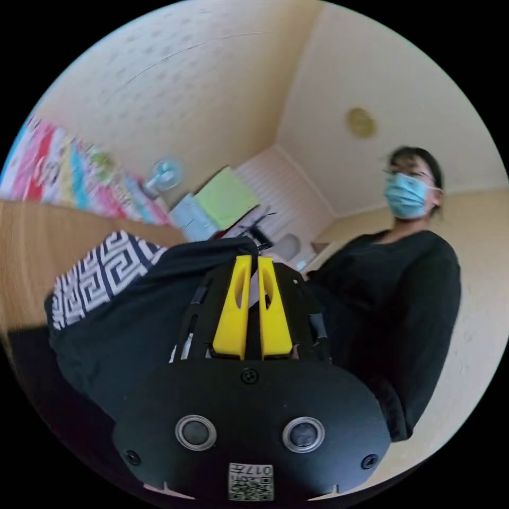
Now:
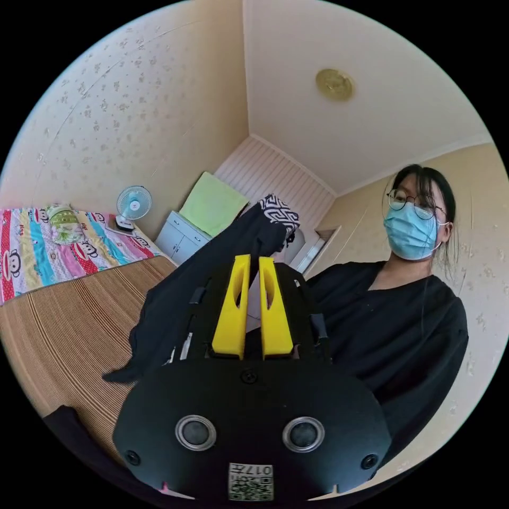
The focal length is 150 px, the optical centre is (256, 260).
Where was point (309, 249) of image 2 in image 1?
[303, 257]
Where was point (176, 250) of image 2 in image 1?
[184, 230]
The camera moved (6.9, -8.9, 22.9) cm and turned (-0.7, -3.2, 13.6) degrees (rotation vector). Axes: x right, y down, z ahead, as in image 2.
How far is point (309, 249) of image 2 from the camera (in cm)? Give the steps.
Same point in image 1: (303, 257)
Lens distortion: small
Without the rotation = (303, 257) rotated by (0.7, 3.2, -13.6) degrees = (310, 243)
Parallax in y = 243 − 249 = -6 px, too small to triangulate
Depth ≈ 263.8 cm
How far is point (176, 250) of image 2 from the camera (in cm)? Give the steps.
Same point in image 1: (184, 230)
Lens distortion: too large to triangulate
Depth ≈ 216.7 cm
